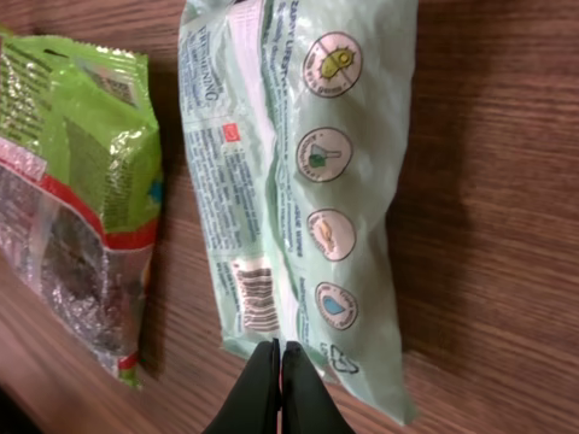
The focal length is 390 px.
### What depth does the camera see point (x=444, y=250) at (inches)?
Around 4.3 inches.

### What depth does the camera see point (x=142, y=206) at (inches)?
Around 6.7 inches.

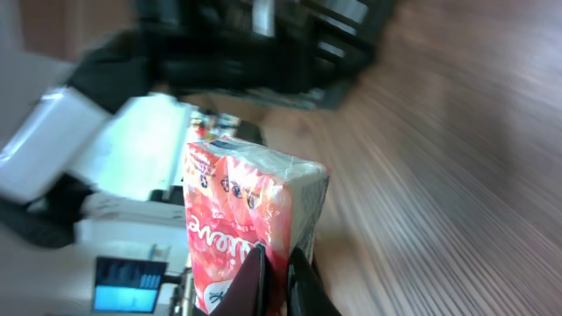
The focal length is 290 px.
### What depth does the camera see point (x=439, y=155) at (inches)?
Around 11.5 inches.

### What depth does the camera see point (x=276, y=55) at (inches)?
Around 10.4 inches.

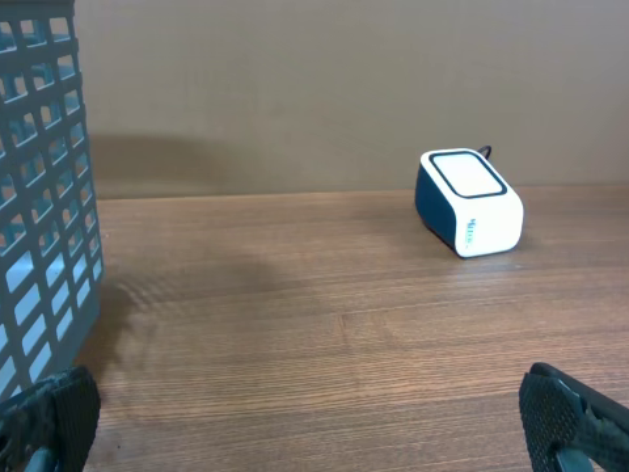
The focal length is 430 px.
### What depth does the camera see point (x=340, y=416) at (inches)?
Around 11.6 inches.

### What depth does the camera see point (x=467, y=219) at (inches)?
Around 18.1 inches.

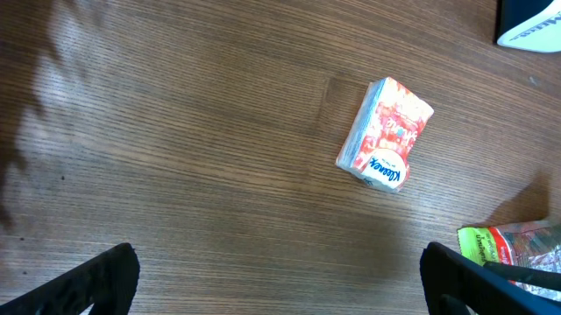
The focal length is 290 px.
### What depth does the camera see point (x=446, y=52) at (inches)?
Around 10.1 inches.

### What depth does the camera see point (x=277, y=166) at (inches)?
Around 8.7 inches.

